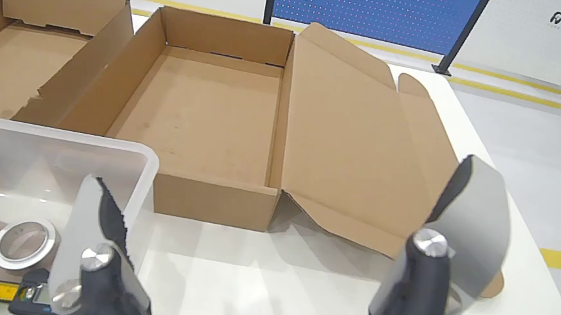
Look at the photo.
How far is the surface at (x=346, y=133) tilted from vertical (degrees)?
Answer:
72
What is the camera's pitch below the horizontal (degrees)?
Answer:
46
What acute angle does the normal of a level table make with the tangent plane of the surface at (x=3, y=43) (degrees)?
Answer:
89
